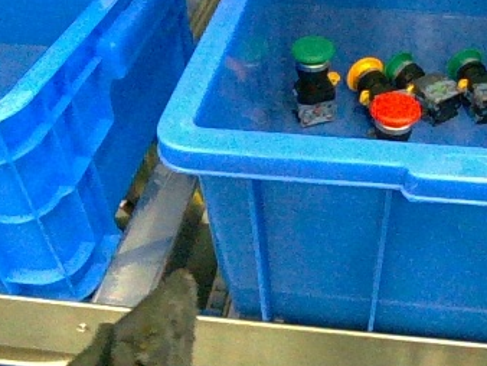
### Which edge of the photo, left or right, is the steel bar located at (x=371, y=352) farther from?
Left

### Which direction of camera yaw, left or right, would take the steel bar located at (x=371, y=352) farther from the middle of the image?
Left

